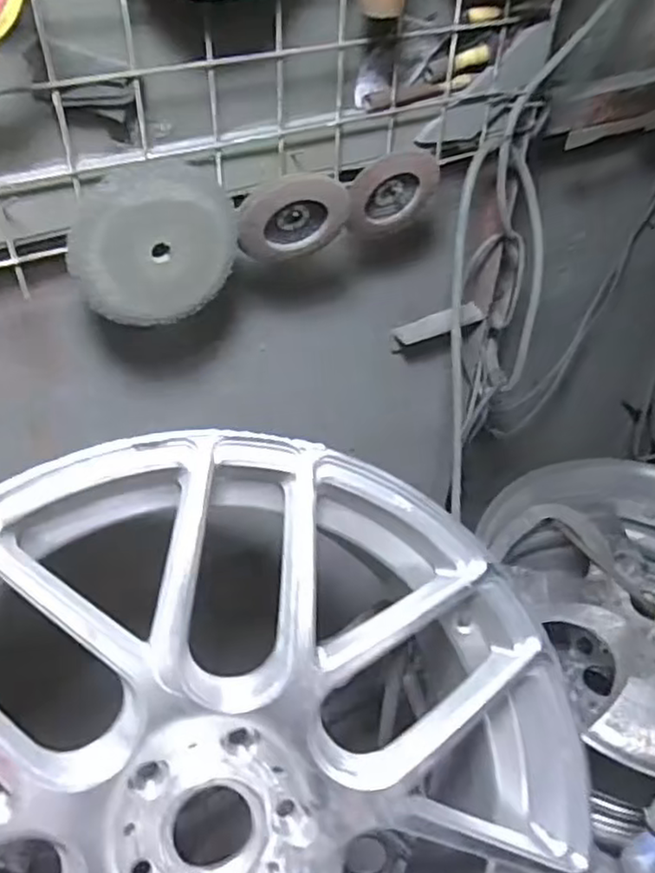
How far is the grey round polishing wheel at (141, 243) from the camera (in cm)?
52.1
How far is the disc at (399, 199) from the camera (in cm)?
61.3
